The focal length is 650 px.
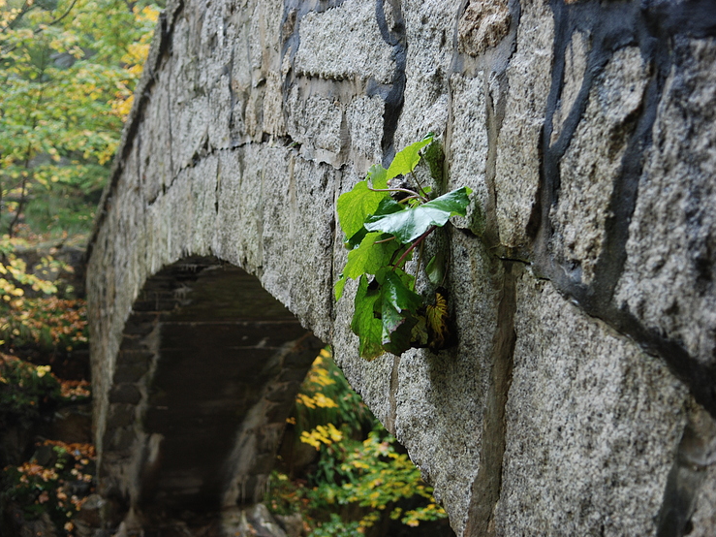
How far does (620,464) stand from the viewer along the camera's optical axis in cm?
64

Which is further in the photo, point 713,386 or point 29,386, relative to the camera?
point 29,386

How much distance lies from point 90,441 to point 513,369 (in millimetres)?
5784

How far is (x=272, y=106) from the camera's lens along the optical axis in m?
1.70

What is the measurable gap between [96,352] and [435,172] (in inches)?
211

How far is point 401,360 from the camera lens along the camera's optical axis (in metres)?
1.08

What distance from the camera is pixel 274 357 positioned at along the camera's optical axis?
428 cm

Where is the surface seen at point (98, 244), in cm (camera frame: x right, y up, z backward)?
(-239, 22, -588)

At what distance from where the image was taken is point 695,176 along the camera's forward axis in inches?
21.6

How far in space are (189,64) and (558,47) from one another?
209 centimetres

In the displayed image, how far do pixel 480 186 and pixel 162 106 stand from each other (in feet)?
8.19

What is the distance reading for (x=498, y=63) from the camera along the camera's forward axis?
32.4 inches

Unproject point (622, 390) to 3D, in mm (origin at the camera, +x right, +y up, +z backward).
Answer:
(256, -118, -634)

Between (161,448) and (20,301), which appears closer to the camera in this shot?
(161,448)

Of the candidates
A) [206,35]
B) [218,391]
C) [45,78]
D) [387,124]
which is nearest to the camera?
[387,124]

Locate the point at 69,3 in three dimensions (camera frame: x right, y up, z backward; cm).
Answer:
(-319, 292, -704)

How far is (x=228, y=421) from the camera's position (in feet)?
15.5

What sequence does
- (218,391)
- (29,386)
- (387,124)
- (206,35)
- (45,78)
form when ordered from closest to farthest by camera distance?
1. (387,124)
2. (206,35)
3. (218,391)
4. (29,386)
5. (45,78)

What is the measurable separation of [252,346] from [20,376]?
113 inches

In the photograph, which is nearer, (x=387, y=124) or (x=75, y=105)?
(x=387, y=124)

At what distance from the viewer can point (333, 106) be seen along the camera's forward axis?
1336 mm

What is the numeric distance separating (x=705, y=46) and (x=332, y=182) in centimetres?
86

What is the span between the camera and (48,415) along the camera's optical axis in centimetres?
583
